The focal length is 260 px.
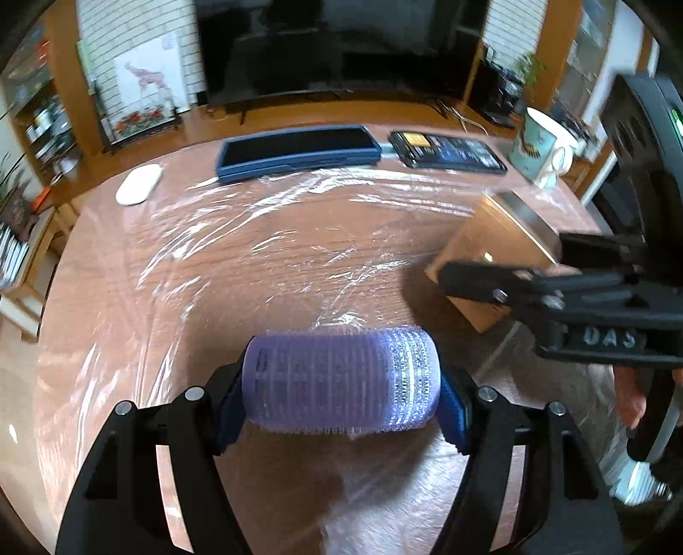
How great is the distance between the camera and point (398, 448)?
11.9 centimetres

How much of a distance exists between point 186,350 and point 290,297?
0.076 meters

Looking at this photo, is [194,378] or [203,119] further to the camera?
[203,119]

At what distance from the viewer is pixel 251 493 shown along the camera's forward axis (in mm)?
99

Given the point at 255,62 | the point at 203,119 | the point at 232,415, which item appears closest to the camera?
the point at 232,415

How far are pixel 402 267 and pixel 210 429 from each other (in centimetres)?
15.2

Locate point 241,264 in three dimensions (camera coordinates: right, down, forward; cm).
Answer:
(-6.9, -0.9, 17.3)

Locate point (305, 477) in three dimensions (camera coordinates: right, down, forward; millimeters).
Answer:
(-19, 105, 108)

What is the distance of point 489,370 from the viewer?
14.3 cm

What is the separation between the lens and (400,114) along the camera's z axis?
0.976 metres

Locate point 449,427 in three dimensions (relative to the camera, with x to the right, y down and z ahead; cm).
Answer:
(3.6, 5.0, 7.2)

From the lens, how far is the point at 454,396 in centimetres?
7.4

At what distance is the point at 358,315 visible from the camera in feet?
0.522

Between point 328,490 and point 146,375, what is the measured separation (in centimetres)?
13.0

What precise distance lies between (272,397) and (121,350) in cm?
14.3

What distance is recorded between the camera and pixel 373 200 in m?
0.212

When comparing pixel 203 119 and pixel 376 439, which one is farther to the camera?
pixel 203 119

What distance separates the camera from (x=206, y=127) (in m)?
0.884

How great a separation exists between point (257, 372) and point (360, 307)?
91mm

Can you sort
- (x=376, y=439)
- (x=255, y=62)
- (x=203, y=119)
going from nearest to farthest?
1. (x=376, y=439)
2. (x=255, y=62)
3. (x=203, y=119)

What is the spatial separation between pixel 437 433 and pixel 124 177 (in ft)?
1.336

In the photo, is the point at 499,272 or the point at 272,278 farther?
the point at 272,278

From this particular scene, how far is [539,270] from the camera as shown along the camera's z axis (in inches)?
3.72
